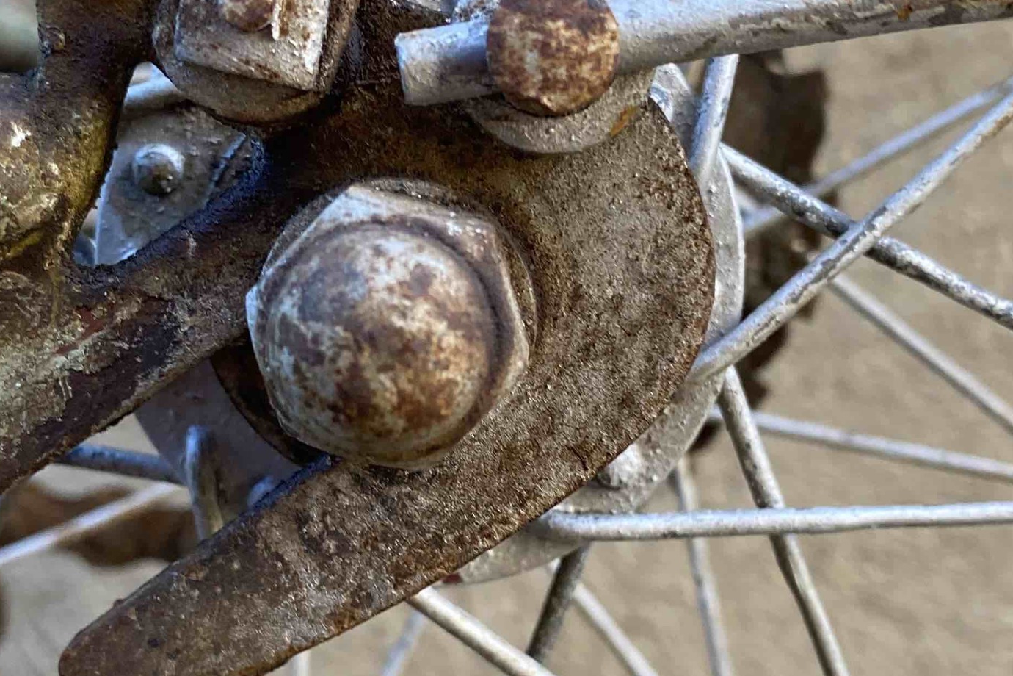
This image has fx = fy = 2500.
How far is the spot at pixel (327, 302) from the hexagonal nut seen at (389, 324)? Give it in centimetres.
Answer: 0.4 cm.
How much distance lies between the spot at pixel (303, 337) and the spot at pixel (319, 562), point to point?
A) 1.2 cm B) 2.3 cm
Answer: B) 2.3 cm
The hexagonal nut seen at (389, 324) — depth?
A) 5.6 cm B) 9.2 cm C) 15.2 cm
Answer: C) 15.2 cm
